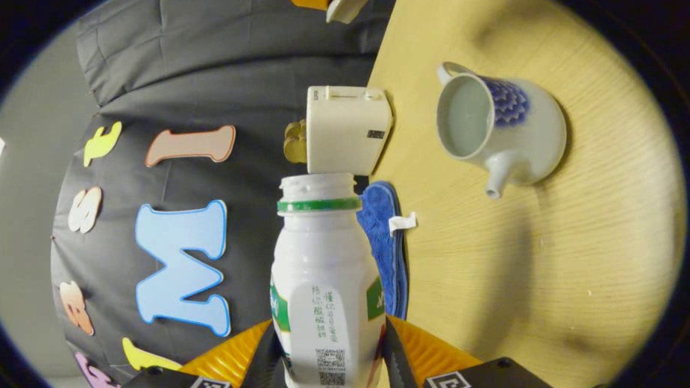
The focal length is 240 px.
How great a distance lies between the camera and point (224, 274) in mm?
473

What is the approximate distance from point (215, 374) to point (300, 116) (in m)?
0.675

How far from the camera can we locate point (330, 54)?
623mm

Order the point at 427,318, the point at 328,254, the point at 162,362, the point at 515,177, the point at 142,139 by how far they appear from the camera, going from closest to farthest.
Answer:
the point at 328,254 → the point at 515,177 → the point at 427,318 → the point at 162,362 → the point at 142,139

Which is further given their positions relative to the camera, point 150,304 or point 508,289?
point 150,304

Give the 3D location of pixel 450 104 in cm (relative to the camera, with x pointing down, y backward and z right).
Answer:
(-6.8, -13.5, 6.9)

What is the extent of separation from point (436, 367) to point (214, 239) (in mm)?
554

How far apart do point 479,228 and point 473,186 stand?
4.7 centimetres

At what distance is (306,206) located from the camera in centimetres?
9.1

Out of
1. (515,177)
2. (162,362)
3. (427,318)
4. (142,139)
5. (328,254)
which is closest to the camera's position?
(328,254)

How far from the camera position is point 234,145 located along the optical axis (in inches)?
23.16

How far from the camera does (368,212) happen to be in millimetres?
444

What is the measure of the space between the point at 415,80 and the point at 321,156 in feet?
0.805

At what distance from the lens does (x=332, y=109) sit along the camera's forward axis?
0.374m

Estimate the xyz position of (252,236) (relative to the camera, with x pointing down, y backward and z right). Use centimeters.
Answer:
(10.8, -51.2, -21.3)

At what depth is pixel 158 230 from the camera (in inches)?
18.97

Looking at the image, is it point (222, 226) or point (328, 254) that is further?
point (222, 226)

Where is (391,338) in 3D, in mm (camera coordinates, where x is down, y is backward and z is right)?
(81, -97, 25)

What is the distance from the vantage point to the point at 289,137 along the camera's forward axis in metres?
0.456

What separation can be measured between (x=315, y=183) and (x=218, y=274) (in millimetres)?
515

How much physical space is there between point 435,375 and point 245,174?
1.942ft

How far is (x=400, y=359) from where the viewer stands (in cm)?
7.9

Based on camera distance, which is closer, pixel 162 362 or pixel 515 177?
pixel 515 177
